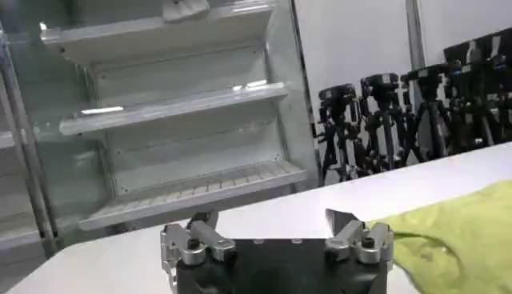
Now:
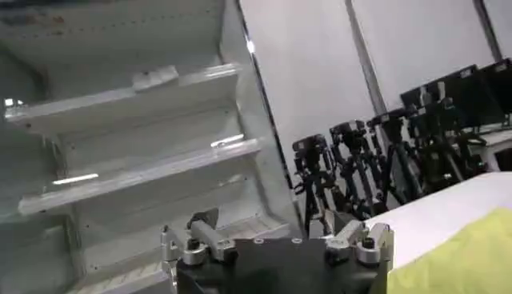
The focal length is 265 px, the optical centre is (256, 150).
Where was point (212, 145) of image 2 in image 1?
[234, 88]
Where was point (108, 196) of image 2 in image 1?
[136, 127]
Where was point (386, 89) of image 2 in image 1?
[429, 40]
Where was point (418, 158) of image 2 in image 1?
[449, 119]
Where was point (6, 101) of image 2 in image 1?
[40, 24]
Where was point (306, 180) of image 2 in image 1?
[328, 131]
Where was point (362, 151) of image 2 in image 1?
[391, 106]
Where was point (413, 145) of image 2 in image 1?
[447, 105]
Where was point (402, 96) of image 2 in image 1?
[445, 50]
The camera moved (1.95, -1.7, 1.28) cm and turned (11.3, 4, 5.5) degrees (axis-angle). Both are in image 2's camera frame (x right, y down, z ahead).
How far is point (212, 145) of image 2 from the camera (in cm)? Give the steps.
Match in image 1: (234, 88)
Lens distortion: small
Without the rotation = (234, 88) rotated by (-11.3, -4, -5.5) degrees = (213, 144)
Parallax in x = 213 − 212 = 1 px, too small to triangulate
Depth by eye ≈ 143.6 cm
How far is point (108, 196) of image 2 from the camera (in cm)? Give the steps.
Match in image 1: (136, 127)
Lens distortion: small
Without the rotation = (136, 127) rotated by (-11.3, -4, -5.5) degrees = (113, 193)
Parallax in x = 113 − 108 = 5 px, too small to triangulate
Depth by eye ≈ 127.4 cm
